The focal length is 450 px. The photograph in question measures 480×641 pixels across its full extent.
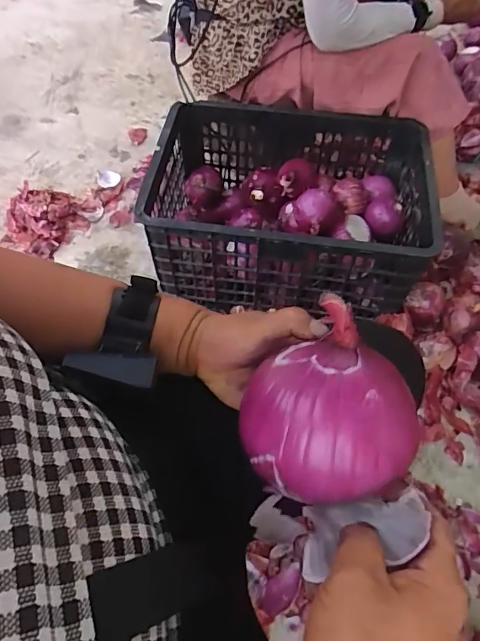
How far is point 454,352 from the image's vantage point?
2.724 feet

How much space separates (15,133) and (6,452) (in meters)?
1.351

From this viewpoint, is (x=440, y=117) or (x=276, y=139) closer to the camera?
(x=440, y=117)

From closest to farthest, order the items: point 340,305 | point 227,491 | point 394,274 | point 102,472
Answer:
point 102,472 < point 340,305 < point 227,491 < point 394,274

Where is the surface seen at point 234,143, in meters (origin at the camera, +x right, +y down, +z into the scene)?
(-0.011, -0.379, 0.962)

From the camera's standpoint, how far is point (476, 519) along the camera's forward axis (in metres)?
0.717

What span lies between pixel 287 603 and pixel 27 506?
1.988 feet

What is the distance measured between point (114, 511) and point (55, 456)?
0.142 ft

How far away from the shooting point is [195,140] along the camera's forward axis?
97.2cm

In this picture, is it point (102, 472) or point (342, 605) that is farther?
point (102, 472)

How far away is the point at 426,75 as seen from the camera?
29.88 inches

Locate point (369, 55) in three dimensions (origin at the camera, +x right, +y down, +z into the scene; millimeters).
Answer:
(233, -477, 806)

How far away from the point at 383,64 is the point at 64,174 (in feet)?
2.585

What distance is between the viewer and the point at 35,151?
121.5 centimetres

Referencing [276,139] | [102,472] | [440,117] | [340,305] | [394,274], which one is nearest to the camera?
[102,472]

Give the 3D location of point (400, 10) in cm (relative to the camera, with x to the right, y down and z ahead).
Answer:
(27.6, -53.3, 77.1)

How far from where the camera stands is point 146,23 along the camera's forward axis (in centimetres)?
153.3

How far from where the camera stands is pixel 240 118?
895mm

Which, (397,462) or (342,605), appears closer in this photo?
(342,605)

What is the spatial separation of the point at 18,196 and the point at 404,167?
883 mm

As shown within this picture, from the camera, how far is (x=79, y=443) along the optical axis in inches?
9.74

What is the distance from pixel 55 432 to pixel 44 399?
0.019 meters

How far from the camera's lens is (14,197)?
1.079m
